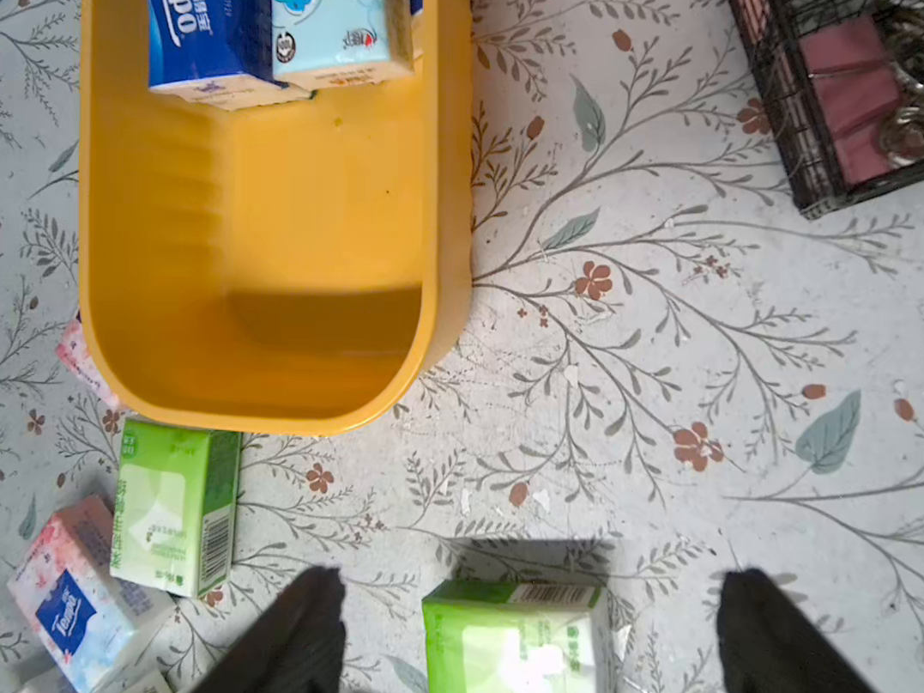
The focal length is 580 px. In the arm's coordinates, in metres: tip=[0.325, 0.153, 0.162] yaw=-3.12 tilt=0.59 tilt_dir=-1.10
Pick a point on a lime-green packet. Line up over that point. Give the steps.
Lime-green packet: pixel (514, 665)
Where the gripper would land: (645, 421)
Error right in the picture ≈ -0.049 m
Error up in the picture ≈ -0.086 m
Picture right, in the arm's axes = (cos(yaw), sin(yaw)) = (cos(-3.12), sin(-3.12)) = (-1.000, -0.022)
Picture up, in the arm's axes = (-sin(yaw), cos(yaw)) = (0.022, -1.000)
Move = error right * picture right + error up * picture up = -0.049 * (-1.000, -0.022) + (-0.086) * (0.022, -1.000) = (0.047, 0.087) m
New position = tip + move = (0.325, 0.153) + (0.047, 0.087) = (0.372, 0.240) m
Distance to move = sqrt(0.047^2 + 0.087^2) = 0.099 m
Lined up to begin with (within 0.02 m)? 0.099 >= 0.02, so no
